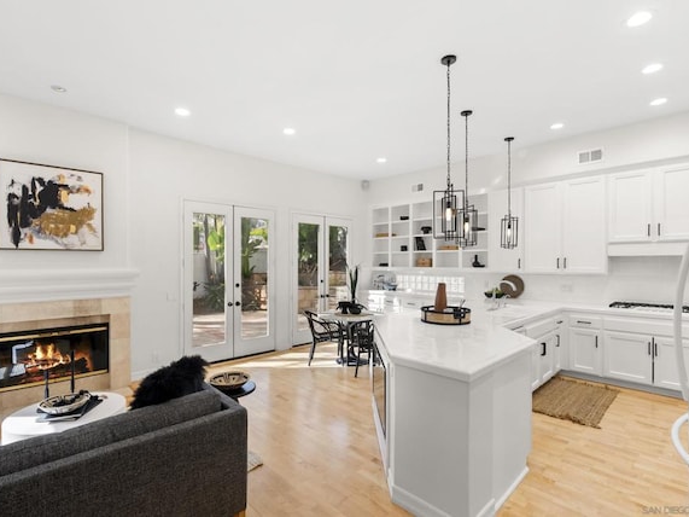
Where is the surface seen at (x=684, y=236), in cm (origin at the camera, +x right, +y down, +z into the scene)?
(365, -24, 405)

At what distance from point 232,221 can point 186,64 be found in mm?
2615

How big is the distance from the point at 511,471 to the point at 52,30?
4.28 meters

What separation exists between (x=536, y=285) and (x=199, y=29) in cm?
513

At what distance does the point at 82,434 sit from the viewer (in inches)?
56.8

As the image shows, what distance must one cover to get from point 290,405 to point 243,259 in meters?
2.51

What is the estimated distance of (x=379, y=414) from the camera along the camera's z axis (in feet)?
9.95

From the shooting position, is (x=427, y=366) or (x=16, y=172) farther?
(x=16, y=172)

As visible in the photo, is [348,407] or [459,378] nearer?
[459,378]

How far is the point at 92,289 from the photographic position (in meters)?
3.87

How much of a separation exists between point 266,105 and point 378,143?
5.89 feet

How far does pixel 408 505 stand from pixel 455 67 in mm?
3228

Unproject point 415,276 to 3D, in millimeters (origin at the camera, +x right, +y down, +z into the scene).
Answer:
(1316, 326, 6807)

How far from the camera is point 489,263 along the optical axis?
5.61m

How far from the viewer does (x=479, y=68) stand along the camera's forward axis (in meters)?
3.09

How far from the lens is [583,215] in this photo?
4729 mm

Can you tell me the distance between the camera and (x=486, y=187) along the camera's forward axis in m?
5.69

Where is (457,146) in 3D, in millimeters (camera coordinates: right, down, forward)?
(1598, -1580, 5200)

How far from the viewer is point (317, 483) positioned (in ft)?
7.96

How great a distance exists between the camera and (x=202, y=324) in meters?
5.02

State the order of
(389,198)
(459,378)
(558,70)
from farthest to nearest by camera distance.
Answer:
(389,198) → (558,70) → (459,378)

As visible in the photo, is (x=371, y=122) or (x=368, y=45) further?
(x=371, y=122)

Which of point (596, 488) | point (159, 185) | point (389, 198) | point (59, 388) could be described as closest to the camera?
point (596, 488)
